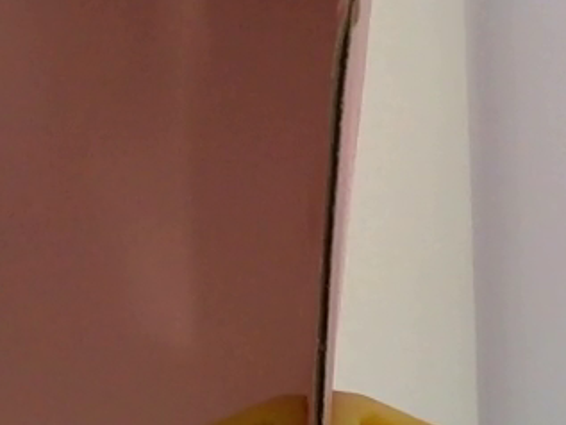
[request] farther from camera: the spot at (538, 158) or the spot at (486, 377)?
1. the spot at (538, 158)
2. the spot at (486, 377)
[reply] 2. the spot at (486, 377)
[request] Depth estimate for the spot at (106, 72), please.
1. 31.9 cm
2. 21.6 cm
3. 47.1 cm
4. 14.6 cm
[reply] 4. 14.6 cm
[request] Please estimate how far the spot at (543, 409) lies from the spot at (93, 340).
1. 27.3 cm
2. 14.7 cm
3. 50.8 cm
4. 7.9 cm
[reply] 3. 50.8 cm
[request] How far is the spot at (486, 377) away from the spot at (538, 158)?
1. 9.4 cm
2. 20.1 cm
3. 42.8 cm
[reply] 2. 20.1 cm
